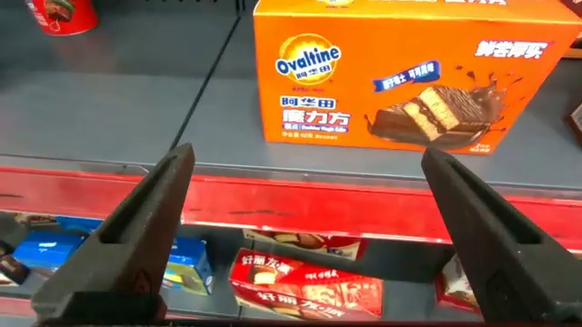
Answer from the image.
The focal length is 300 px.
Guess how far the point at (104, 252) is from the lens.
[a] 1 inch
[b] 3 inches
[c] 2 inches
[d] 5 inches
[b]
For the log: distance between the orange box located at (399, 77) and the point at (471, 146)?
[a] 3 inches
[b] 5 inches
[a]
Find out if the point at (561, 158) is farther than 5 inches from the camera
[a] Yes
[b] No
[a]
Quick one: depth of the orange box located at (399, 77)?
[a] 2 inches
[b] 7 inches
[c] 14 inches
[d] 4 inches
[b]
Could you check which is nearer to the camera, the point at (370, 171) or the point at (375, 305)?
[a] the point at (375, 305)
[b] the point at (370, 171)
[b]
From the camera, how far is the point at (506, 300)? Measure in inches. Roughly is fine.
3 inches
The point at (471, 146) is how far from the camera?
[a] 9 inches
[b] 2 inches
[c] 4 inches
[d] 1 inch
[a]
